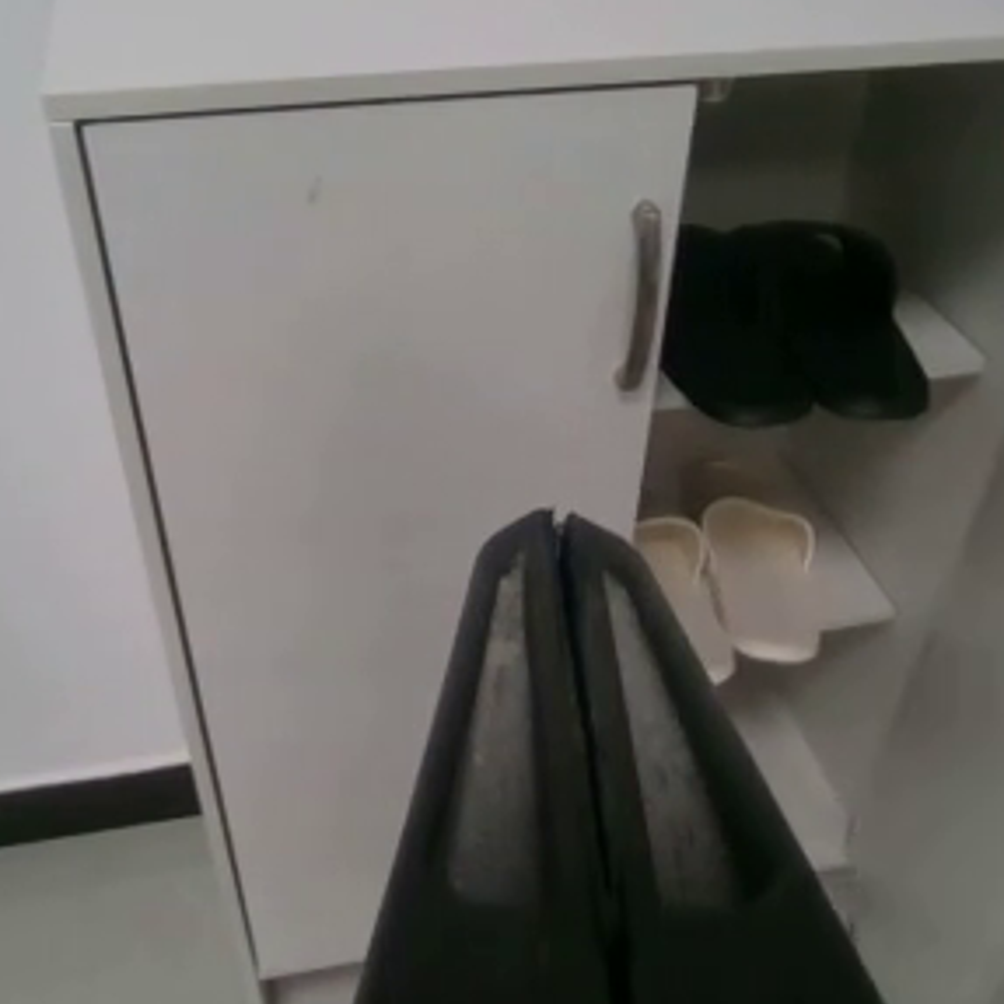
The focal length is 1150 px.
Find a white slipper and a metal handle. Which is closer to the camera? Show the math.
White slipper: pixel (683, 554), depth ≈ 95.1 cm
Metal handle: pixel (645, 215), depth ≈ 56.0 cm
Comparison: 56.0 < 95.1
Closer: metal handle
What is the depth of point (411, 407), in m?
0.607
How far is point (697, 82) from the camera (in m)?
0.542
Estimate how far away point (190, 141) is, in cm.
48.7
